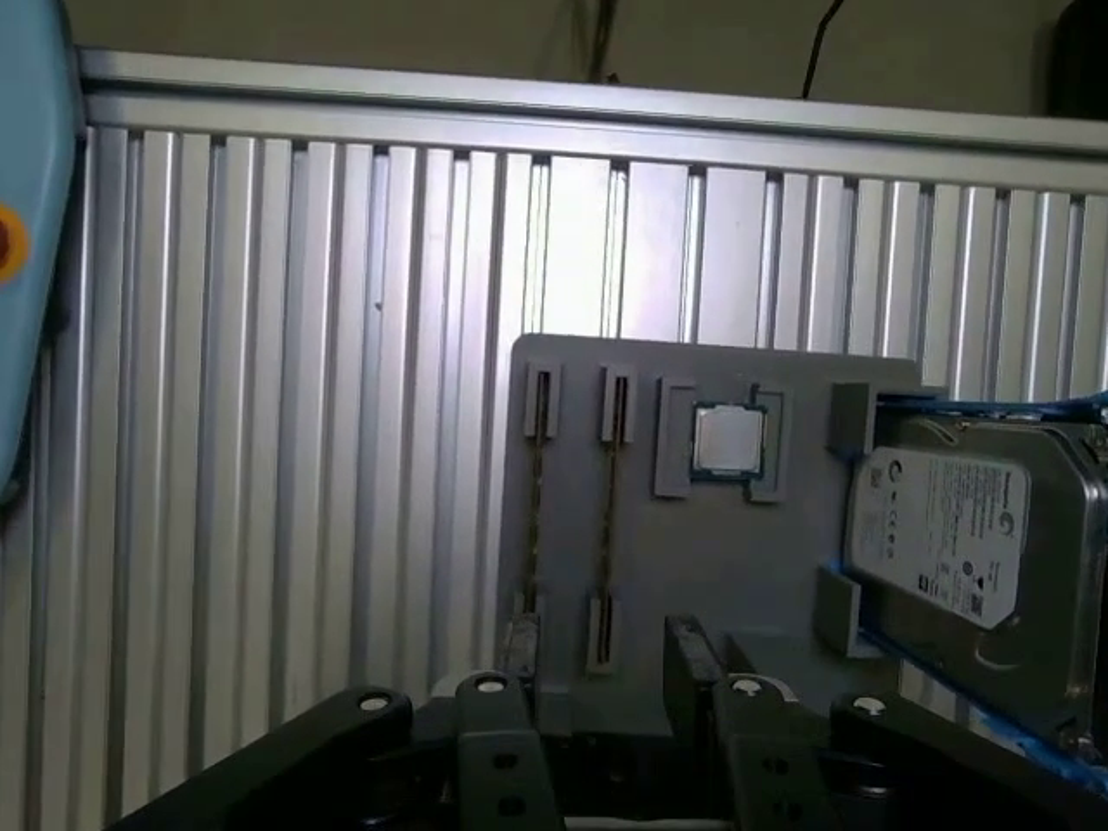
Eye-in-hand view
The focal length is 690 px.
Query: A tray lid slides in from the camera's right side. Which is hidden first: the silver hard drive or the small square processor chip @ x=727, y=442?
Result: the silver hard drive
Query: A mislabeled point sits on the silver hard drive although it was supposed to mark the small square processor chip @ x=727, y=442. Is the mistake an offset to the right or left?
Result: right
